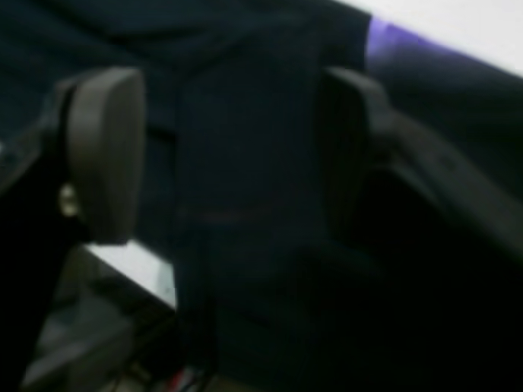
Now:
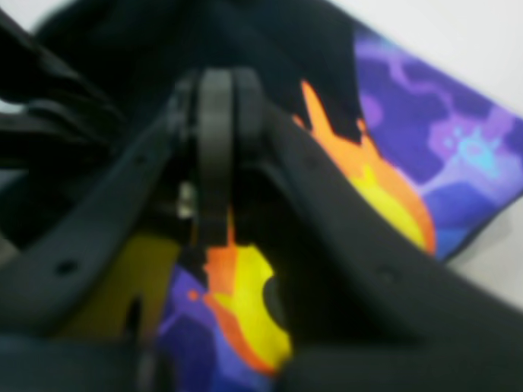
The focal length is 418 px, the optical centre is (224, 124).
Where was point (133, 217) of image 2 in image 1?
on the gripper
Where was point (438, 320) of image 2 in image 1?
on the gripper
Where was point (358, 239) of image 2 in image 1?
on the gripper
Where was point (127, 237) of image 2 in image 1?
on the gripper
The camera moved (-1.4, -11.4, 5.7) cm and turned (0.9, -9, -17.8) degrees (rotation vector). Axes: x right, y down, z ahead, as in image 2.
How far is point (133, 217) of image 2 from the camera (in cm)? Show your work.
Same point in image 1: it moves with the camera, so can't triangulate
Depth by eye ≈ 7.0 cm
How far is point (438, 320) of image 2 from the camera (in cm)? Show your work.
Same point in image 1: it moves with the camera, so can't triangulate
Depth by eye ≈ 5.1 cm
